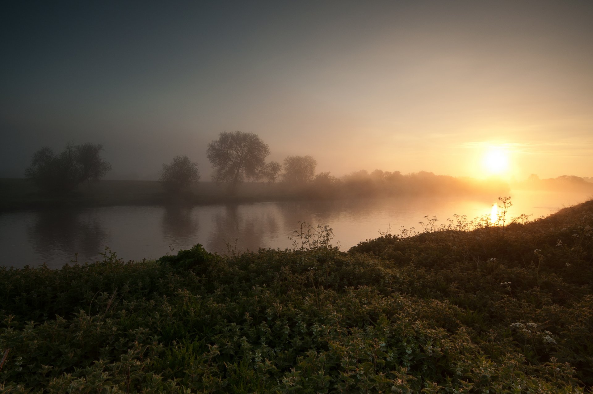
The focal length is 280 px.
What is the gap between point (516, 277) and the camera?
23.0 feet

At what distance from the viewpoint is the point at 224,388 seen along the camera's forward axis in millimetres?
3311

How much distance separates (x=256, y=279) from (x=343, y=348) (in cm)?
369

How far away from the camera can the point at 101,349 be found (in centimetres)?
359

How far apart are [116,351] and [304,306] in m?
2.80

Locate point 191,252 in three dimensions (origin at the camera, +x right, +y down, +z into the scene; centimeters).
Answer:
(-288, 152, 762)

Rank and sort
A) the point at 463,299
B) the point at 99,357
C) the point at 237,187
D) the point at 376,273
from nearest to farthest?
the point at 99,357 < the point at 463,299 < the point at 376,273 < the point at 237,187

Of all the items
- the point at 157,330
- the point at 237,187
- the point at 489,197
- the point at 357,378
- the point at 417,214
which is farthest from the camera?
the point at 489,197

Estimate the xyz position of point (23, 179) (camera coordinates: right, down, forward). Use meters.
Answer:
(-31.11, -1.97, 31.55)

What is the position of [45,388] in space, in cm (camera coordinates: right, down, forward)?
(-284, 216, 314)

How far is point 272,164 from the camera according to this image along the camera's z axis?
46438 mm

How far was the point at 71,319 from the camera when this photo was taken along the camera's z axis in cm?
514

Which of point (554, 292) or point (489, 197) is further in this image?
point (489, 197)

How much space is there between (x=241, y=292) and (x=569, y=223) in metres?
12.2

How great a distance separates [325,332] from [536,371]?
9.65ft

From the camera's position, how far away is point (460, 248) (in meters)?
9.15

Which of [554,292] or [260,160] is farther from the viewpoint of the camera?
[260,160]

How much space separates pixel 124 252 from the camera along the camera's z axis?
12.9 m

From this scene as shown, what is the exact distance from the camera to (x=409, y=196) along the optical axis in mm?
53656

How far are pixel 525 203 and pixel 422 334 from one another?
133 ft

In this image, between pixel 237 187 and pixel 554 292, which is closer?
pixel 554 292

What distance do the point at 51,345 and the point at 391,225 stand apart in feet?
62.4

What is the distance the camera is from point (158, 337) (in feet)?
12.9
